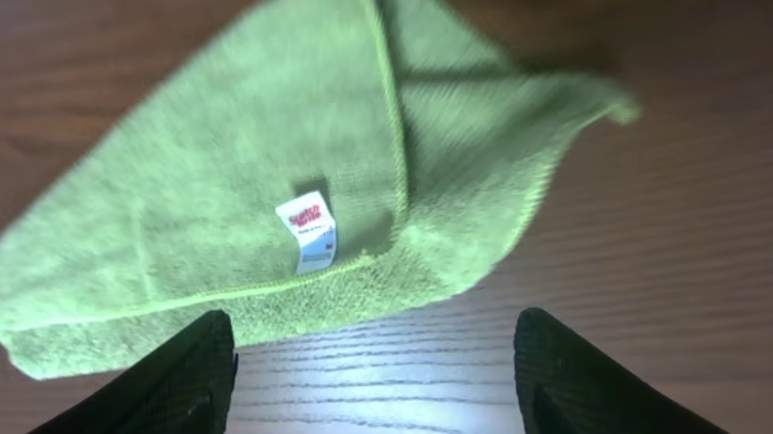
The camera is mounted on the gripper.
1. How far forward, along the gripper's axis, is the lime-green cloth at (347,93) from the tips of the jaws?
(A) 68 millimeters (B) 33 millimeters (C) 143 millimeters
C
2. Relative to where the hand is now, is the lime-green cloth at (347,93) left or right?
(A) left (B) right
A
